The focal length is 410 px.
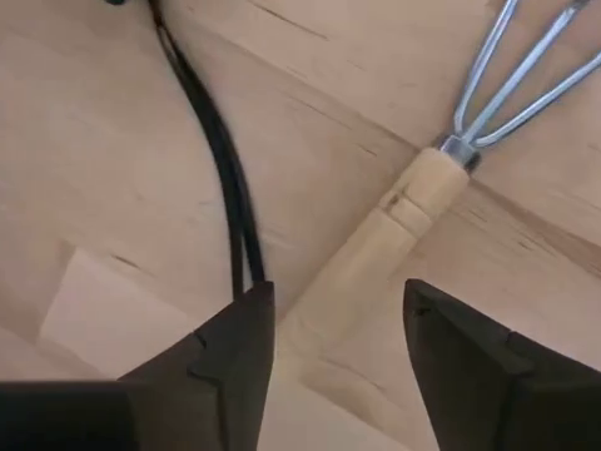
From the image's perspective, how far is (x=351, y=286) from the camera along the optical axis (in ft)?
0.417

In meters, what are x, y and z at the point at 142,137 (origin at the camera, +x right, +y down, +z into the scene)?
(-0.056, -0.031, 0.145)

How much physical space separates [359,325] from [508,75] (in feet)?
0.309

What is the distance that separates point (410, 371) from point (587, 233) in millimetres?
74

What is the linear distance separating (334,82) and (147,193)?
0.077m

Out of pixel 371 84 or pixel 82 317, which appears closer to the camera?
pixel 371 84

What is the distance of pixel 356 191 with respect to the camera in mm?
137

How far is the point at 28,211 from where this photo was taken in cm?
15.6

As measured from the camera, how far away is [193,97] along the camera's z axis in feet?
0.454

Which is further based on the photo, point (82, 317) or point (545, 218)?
point (82, 317)

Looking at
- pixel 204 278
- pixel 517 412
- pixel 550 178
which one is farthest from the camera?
pixel 204 278

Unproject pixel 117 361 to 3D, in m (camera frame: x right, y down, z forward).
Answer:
(-0.072, 0.053, 0.160)

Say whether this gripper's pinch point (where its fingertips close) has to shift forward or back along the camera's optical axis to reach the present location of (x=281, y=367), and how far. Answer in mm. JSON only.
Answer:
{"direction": "forward", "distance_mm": 29}

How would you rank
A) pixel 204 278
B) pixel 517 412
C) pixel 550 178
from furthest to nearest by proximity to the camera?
pixel 204 278 > pixel 550 178 > pixel 517 412

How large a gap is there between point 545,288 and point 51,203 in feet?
0.585

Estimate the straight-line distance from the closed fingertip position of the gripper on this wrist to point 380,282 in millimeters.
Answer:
22

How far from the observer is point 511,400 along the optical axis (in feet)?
0.201

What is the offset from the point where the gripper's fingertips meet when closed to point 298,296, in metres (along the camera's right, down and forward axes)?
(-0.012, 0.006, 0.035)

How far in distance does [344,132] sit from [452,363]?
3.22 inches

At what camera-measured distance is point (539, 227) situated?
130mm

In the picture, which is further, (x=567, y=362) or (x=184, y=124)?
(x=184, y=124)

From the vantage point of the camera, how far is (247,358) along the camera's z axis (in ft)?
0.232

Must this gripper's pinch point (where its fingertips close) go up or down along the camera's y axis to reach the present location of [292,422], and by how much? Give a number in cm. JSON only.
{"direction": "down", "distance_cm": 5.5}

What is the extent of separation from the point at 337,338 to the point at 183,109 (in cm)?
9.4

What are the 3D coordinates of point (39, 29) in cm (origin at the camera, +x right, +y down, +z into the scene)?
(-9.3, -7.0, 14.5)

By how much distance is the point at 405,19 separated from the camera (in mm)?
127

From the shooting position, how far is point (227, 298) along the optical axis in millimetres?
149
